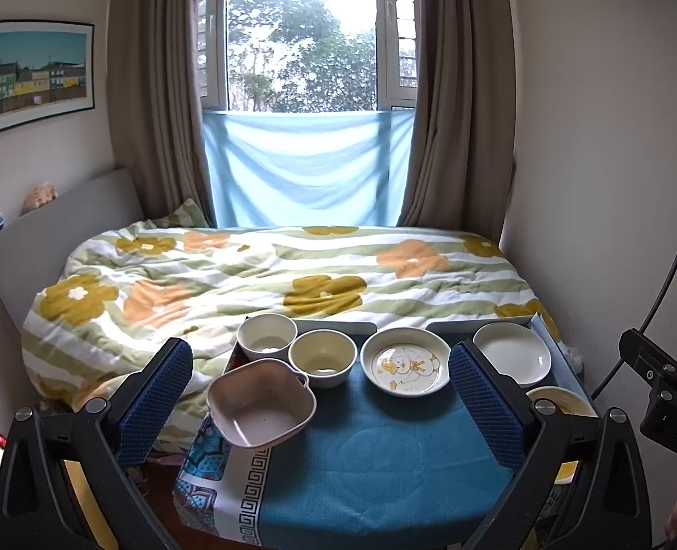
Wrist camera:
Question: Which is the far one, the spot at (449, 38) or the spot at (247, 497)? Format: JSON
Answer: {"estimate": "spot at (449, 38)"}

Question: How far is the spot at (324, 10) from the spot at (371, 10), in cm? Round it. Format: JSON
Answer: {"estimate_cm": 27}

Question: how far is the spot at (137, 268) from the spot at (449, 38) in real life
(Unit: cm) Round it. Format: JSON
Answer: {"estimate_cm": 180}

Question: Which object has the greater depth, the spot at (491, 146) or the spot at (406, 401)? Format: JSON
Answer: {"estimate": "spot at (491, 146)"}

